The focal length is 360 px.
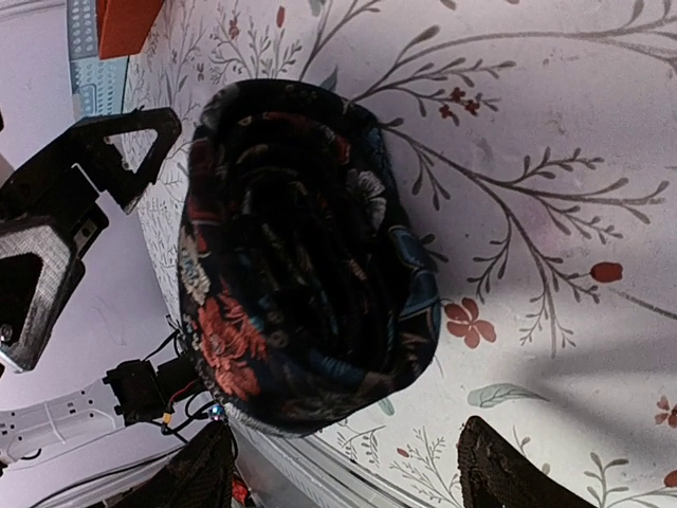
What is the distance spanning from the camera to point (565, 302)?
8.1 cm

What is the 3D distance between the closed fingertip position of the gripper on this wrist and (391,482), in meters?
0.123

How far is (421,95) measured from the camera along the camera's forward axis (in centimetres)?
9.5

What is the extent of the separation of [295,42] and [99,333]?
0.700 metres

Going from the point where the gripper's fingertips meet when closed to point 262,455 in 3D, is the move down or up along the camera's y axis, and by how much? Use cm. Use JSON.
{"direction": "down", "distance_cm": 21.3}

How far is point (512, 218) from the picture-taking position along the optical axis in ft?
0.283

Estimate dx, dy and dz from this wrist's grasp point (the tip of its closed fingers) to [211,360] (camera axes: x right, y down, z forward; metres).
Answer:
(-0.038, -0.022, 0.000)

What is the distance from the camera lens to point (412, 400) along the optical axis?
0.142m

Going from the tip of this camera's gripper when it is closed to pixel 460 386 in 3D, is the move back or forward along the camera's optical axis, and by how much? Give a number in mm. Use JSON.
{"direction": "forward", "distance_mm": 25}

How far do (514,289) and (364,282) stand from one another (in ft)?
0.138

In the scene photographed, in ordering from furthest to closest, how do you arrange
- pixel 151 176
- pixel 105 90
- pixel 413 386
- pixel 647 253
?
pixel 105 90 > pixel 151 176 > pixel 413 386 > pixel 647 253

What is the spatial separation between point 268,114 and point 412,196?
5.1cm

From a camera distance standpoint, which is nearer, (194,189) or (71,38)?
(194,189)

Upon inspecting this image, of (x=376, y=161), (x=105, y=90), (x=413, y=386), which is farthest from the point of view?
(x=105, y=90)

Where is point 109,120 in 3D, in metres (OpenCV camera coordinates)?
(-0.126, -0.072, 0.160)

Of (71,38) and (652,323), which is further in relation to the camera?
(71,38)

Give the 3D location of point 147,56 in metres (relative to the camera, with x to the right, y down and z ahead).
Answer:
(-0.200, -0.202, 0.300)

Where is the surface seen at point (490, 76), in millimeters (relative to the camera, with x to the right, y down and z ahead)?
(37, -43, 77)

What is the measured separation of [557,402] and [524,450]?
28 millimetres

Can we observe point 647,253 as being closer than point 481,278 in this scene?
Yes

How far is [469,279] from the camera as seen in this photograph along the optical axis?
10.3 centimetres

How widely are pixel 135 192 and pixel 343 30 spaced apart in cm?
15.4

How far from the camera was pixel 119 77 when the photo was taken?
398mm

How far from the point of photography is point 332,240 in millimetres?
101

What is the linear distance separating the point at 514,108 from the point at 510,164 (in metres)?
0.014

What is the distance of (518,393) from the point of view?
0.099m

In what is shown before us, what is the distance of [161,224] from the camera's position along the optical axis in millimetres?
434
